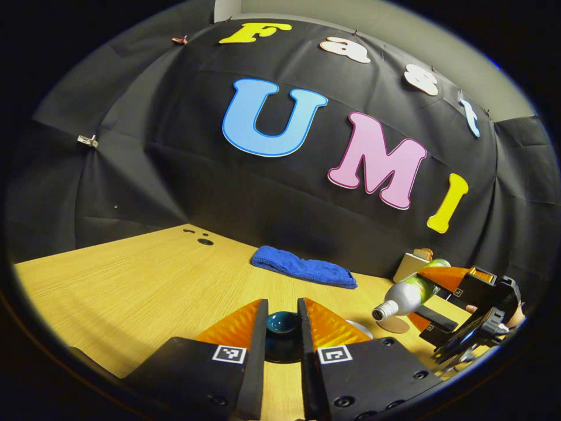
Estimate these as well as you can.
Is the folded blue towel at x=303, y=268 more in the foreground than the spot at x=392, y=325? no
How much farther from the camera is pixel x=184, y=227 than pixel x=262, y=355? No need to be exact. Don't use digits. sixty-four centimetres
Pixel x=252, y=266 is how far from the camera? No need to be exact. Don't use digits. fifty-three centimetres
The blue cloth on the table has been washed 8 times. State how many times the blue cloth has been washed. The blue cloth has been washed 8 times.
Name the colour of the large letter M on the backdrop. The letter M is pink.
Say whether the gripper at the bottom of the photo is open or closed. The gripper is partly open, with a dark round object visible between its fingers.
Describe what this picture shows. A gripper with orange fingers faces a pale wooden table with a blue cloth on it, while another gripper at the right holds a bottle, in front of a black backdrop with colourful letters reading "Fast UMI".
